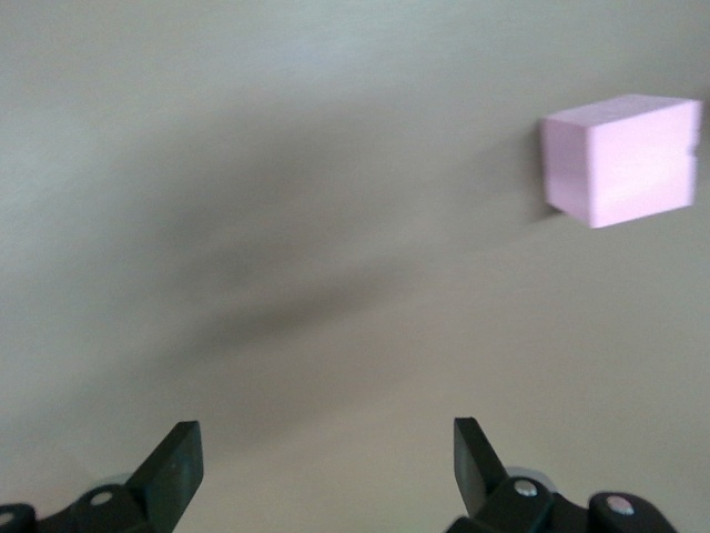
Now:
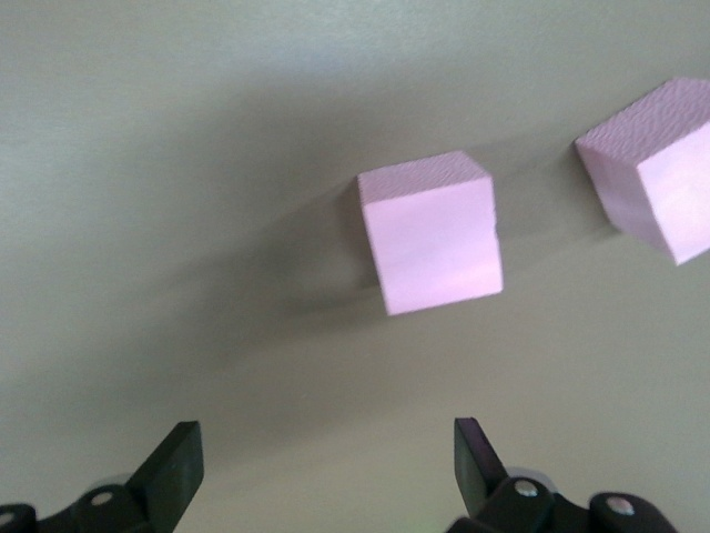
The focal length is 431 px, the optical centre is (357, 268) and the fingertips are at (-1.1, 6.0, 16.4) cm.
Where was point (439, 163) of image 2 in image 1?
[625, 101]
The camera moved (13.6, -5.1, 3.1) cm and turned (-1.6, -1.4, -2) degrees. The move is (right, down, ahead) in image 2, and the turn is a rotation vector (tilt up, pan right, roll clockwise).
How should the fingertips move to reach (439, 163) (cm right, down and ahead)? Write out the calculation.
In image 1: (625, 101)
Lens distortion: small
Without the rotation = (625, 101) rotated by (1.6, 1.4, 2) degrees = (649, 94)
Shift in x = 649 - 439 = 210 px
Pixels from centre = 649 - 357 = 292 px
Depth = (focal length * move right - pixels from centre * move ahead) / shift = (431 * 13.6 - 292 * 3.1) / 210 = (5861.6 - 905.2) / 210 = 4956.4 / 210 = 23.6 cm
Right of the camera = (x - centre x) * depth / focal length = (439 - 357) * 23.6 / 431 = 4.5 cm
Down from the camera = (y - centre y) * depth / focal length = (163 - 268) * 23.6 / 431 = -5.7 cm
Offset = (right, down, depth) - fingertips = (4.5, -5.7, 23.6) - (-1.1, 6.0, 16.4) = (5.6, -11.7, 7.2) cm
Is that point where the fingertips would close? no
